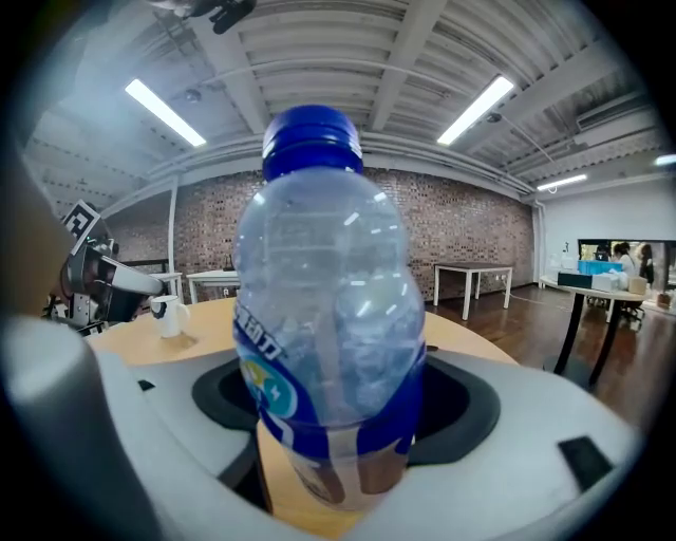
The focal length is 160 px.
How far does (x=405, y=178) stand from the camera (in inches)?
93.21

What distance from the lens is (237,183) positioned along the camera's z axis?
2208mm

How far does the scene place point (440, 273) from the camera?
2.528 metres

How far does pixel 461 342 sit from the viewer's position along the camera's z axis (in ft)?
0.828

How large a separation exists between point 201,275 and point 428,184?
3624 mm

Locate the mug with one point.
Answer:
(167, 316)

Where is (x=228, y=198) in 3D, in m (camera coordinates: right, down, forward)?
(-1.833, -1.148, 2.215)

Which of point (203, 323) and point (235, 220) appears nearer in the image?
point (203, 323)

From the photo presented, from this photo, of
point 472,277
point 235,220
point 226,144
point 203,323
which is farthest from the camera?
point 472,277

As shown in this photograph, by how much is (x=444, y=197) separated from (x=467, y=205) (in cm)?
60.3

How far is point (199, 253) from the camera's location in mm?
2231

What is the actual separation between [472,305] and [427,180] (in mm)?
2320

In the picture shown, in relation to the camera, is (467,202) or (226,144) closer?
(226,144)

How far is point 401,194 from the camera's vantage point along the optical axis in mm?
2379

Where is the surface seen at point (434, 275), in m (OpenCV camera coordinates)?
(1.641, 0.137, 2.510)

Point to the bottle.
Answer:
(323, 317)

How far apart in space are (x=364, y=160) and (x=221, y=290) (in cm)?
315.3

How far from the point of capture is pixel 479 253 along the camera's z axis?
2577mm

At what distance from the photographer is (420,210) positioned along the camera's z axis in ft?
7.938
